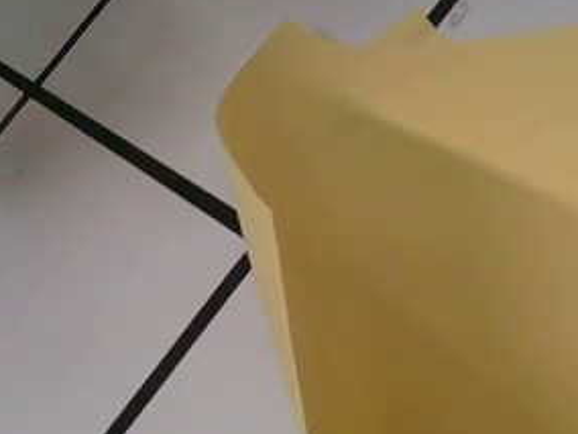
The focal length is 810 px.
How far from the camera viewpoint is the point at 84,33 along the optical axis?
219 mm

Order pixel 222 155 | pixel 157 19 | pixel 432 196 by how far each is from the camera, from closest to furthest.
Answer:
1. pixel 432 196
2. pixel 222 155
3. pixel 157 19

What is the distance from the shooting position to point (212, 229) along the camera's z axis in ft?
0.518

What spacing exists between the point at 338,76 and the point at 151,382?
6.9 centimetres

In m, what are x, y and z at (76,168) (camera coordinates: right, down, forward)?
(-0.049, -0.011, 0.191)

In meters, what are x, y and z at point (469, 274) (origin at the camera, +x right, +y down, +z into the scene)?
(0.028, 0.009, 0.123)

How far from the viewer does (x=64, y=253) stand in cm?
17.7

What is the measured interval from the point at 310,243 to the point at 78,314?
5.5 cm

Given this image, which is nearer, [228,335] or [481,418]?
[481,418]

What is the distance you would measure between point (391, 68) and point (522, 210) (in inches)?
1.72

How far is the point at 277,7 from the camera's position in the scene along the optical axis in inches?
7.22

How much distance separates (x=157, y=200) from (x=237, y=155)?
0.021 m

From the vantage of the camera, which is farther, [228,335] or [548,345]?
[228,335]

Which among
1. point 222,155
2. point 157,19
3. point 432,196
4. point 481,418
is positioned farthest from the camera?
point 157,19

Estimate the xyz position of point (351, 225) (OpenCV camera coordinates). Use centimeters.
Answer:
(1.1, 0.2, 14.0)

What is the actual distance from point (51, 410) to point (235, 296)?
4.4 centimetres

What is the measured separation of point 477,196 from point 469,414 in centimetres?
3.6

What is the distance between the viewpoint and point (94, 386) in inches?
6.00

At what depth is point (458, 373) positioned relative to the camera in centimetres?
11.6

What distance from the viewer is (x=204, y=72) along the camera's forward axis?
0.185 metres

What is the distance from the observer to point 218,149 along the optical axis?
169 millimetres

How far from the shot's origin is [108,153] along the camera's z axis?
18.7 cm
